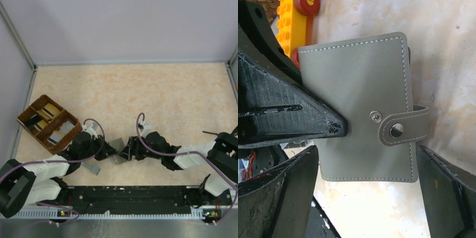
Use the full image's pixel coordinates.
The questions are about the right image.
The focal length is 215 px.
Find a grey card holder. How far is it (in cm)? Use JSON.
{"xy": [361, 84], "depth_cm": 14.0}
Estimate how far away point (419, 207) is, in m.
0.164
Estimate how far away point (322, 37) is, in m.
0.249
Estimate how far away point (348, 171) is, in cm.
16.1
